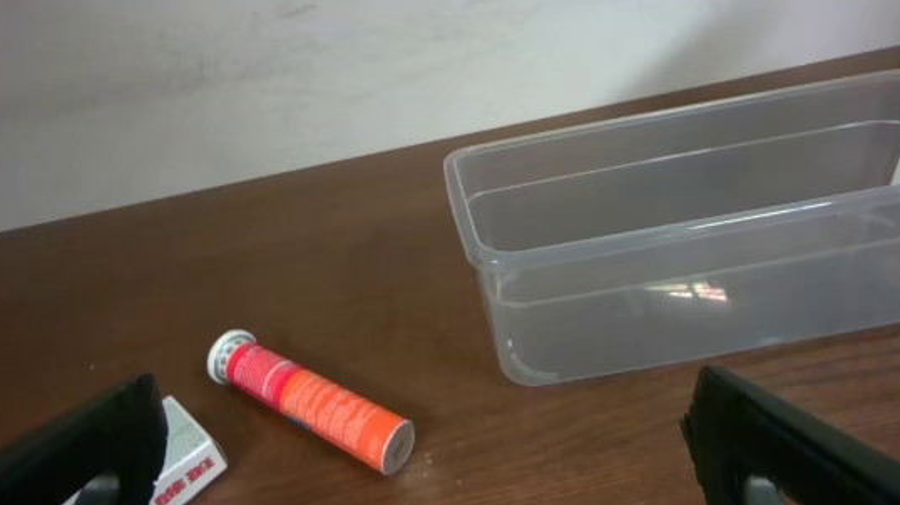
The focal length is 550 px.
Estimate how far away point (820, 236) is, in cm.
25.7
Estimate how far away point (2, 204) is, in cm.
59.8
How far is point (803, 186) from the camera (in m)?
0.366
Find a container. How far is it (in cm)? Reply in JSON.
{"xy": [728, 224], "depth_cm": 24.7}
